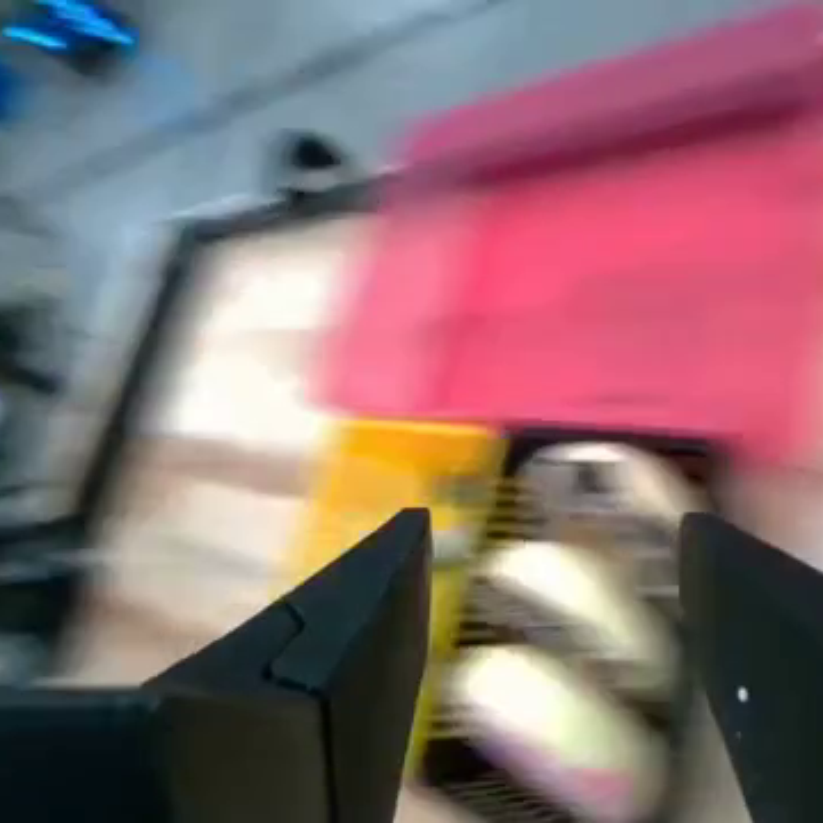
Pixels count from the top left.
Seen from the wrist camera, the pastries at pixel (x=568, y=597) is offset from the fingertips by 2 centimeters right.
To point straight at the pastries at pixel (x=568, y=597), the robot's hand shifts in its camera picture down.
